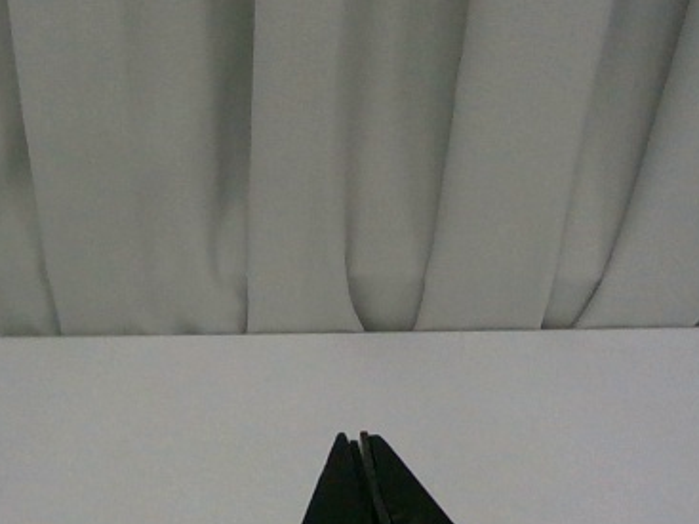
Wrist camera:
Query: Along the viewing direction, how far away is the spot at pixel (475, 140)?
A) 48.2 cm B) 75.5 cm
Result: A
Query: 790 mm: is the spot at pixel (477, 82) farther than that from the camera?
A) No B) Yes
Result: A
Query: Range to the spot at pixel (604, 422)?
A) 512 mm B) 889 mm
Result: A
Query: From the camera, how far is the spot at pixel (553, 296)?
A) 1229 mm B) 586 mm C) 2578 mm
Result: B
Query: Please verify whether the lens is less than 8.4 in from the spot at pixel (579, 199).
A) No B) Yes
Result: A
